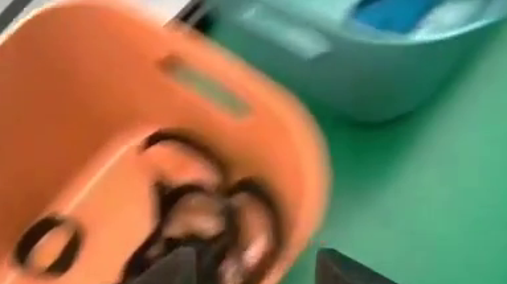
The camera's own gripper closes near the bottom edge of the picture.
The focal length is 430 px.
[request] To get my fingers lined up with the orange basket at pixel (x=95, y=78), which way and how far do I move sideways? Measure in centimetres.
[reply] The arm's lateral step to align the jaws with the orange basket at pixel (x=95, y=78) is 8.0 centimetres to the left.
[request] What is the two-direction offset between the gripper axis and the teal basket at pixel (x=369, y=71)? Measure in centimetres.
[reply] The in-plane displacement from the gripper axis to the teal basket at pixel (x=369, y=71) amounts to 7.0 centimetres to the right and 4.1 centimetres up.
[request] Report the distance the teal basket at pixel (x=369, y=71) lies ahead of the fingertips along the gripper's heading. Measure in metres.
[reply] The approach-axis offset between the TCP and the teal basket at pixel (x=369, y=71) is 0.125 metres.
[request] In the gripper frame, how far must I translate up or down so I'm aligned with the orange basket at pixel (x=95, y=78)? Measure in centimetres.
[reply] For the arm to point straight at the orange basket at pixel (x=95, y=78), its up/down shift in the gripper's frame is 3.4 centimetres up.
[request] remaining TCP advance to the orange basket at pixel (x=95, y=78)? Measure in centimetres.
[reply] The orange basket at pixel (x=95, y=78) lies ahead of the gripper tips, along the gripper axis, by 17.9 centimetres.
